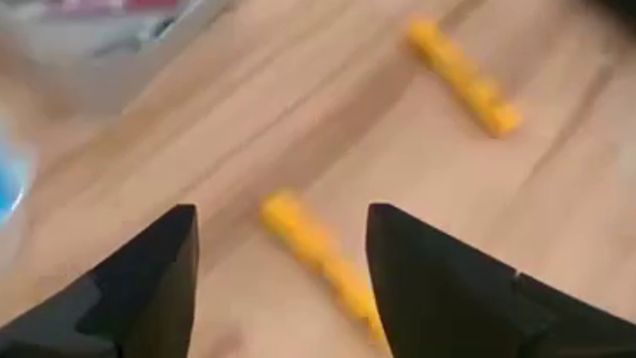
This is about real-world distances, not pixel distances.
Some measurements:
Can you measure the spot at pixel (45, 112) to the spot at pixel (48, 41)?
5.3 cm.
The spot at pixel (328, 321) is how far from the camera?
35.4 cm.
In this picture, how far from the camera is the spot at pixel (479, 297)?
7.3 cm.
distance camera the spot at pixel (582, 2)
59.9 cm.
